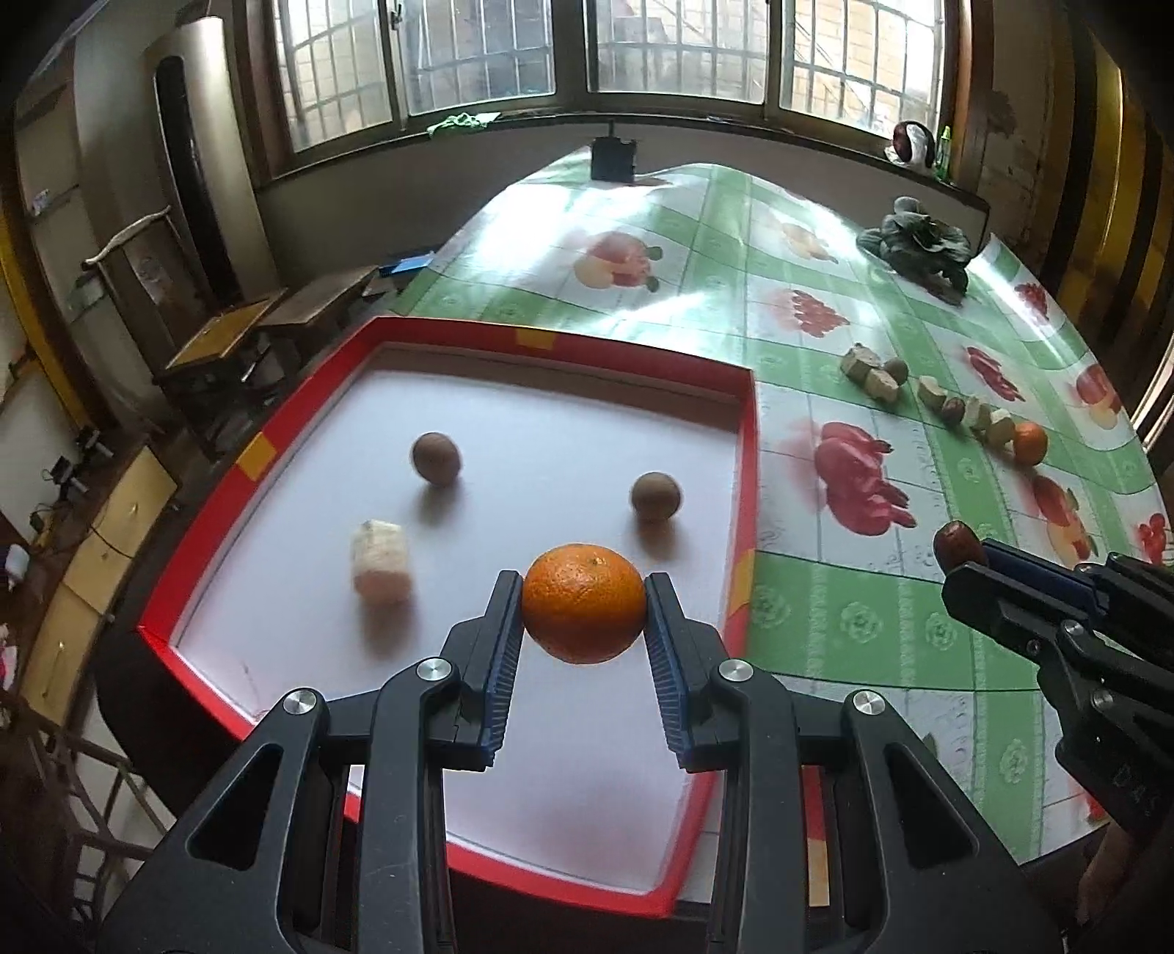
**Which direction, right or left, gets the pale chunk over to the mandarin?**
Right

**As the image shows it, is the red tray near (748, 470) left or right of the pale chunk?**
Right

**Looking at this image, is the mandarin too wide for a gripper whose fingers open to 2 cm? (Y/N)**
Y

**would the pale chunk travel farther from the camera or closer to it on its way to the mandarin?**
Closer

